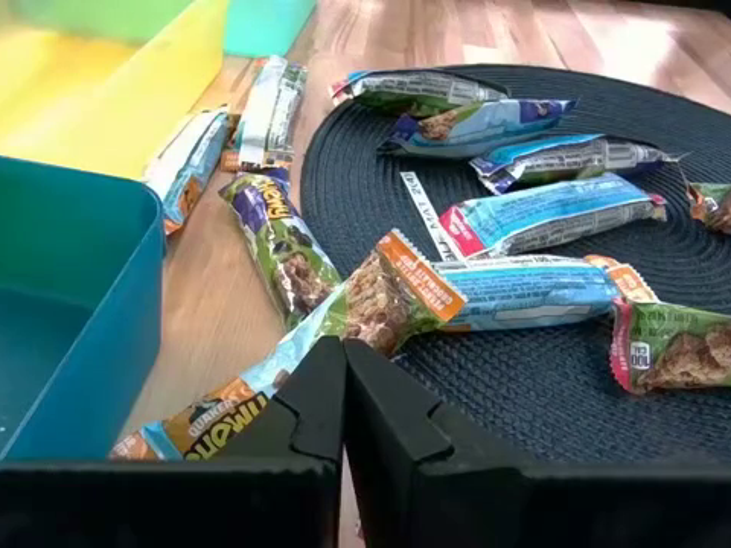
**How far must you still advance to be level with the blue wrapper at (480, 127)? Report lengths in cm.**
Close to 22.0 centimeters.

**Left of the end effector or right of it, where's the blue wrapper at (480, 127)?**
The answer is right.

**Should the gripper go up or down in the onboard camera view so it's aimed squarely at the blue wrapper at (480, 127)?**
Should be up.

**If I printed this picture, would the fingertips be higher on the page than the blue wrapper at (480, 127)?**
No.

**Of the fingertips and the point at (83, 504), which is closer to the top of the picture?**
The fingertips are closer to the top edge than the point at (83, 504).

